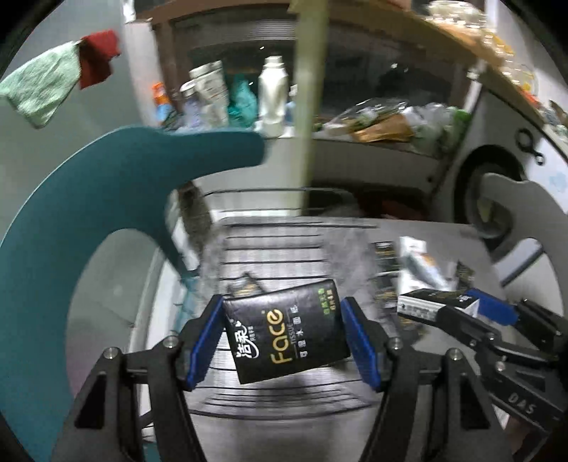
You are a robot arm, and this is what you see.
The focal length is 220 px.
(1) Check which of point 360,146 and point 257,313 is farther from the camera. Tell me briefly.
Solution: Probably point 360,146.
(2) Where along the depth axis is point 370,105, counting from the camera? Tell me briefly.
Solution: 761 mm.
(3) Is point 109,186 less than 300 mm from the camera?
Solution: Yes.
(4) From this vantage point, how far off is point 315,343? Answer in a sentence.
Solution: The depth is 102 mm.
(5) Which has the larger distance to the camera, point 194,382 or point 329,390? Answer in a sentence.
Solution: Point 329,390 is further.
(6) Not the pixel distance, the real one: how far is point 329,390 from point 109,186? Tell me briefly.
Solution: About 384 mm apart.
